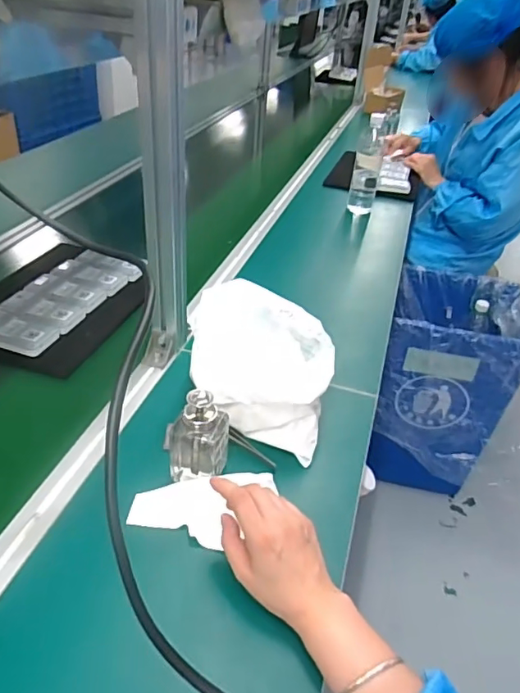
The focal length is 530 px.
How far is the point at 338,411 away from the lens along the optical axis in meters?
0.711

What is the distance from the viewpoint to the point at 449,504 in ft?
5.066

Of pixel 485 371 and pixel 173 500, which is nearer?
pixel 173 500

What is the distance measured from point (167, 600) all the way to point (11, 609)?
0.142 meters

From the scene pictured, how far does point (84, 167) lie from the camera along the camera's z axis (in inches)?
61.24

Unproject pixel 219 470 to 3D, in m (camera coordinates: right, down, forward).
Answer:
(-0.048, 0.147, 0.630)

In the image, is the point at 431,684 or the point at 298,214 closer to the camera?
the point at 431,684

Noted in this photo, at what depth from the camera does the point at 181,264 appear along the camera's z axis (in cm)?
73.4

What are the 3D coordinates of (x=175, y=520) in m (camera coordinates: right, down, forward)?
(-0.089, 0.184, 0.563)

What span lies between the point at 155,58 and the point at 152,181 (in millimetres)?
138

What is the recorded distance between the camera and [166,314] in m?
0.767

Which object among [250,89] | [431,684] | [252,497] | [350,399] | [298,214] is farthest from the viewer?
[250,89]

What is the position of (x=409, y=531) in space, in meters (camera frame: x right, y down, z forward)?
(0.436, 0.539, 1.554)

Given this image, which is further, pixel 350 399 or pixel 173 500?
pixel 350 399

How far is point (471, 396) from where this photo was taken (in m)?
1.291

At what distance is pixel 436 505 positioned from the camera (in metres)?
1.548

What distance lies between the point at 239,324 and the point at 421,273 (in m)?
0.858

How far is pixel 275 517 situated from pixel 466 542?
4.197 feet

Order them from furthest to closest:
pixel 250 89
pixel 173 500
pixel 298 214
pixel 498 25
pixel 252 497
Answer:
1. pixel 250 89
2. pixel 298 214
3. pixel 498 25
4. pixel 173 500
5. pixel 252 497

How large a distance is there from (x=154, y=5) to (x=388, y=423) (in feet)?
3.469

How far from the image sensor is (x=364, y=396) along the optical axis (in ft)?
2.364

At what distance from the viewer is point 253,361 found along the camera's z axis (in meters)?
0.694

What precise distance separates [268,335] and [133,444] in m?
0.225
